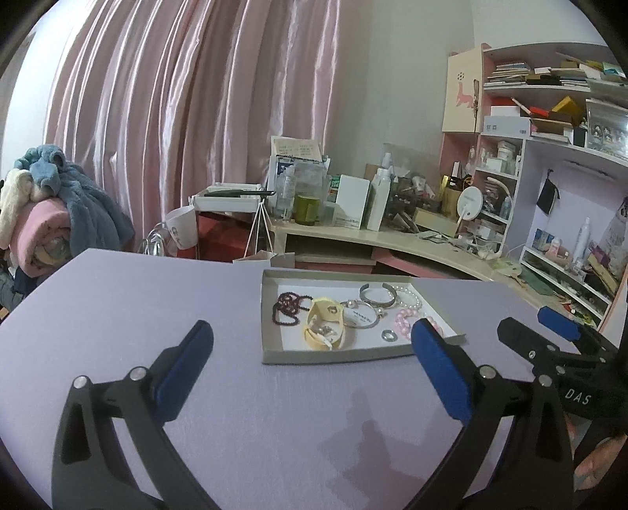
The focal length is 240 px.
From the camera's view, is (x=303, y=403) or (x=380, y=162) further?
(x=380, y=162)

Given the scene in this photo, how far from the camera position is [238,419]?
0.588 ft

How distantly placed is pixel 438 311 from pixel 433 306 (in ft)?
0.052

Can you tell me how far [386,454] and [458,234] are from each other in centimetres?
109.0

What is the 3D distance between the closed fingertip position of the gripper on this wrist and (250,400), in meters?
0.144

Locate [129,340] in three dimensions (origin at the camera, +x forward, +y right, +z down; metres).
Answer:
(0.225, -0.232, 0.106)

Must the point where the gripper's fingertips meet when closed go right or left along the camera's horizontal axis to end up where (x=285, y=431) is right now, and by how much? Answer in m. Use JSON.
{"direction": "left", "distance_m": 0.025}

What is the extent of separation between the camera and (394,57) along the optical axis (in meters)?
0.914

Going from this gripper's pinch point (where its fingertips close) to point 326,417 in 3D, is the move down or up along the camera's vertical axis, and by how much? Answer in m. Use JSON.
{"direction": "down", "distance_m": 0.122}

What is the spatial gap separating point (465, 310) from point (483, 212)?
74.1 centimetres

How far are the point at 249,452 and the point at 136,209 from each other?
45.40 inches

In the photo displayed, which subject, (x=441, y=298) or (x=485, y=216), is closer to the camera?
(x=441, y=298)

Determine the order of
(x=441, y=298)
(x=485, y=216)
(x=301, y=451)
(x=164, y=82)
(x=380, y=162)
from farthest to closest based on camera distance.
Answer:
(x=380, y=162)
(x=485, y=216)
(x=164, y=82)
(x=441, y=298)
(x=301, y=451)

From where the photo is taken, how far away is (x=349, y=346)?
0.978 feet

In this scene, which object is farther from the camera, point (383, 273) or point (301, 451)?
point (383, 273)

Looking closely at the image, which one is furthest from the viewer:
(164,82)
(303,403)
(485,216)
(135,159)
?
(485,216)

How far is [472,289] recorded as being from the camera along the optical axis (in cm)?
51.6

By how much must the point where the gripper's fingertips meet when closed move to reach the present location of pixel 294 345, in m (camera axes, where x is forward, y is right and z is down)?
(0.158, -0.023, 0.077)

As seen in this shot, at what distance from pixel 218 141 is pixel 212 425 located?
41.22 inches

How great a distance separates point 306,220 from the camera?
0.811 metres

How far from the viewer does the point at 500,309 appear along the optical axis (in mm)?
432

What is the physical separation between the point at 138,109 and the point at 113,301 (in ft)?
3.206

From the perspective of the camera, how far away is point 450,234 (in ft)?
3.267

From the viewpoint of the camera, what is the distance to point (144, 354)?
21.6 cm

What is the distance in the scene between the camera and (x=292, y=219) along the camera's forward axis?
0.831 meters

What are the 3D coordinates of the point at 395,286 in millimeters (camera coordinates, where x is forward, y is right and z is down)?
(462, 164, 60)

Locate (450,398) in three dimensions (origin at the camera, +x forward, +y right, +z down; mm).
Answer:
(66, 50, 52)
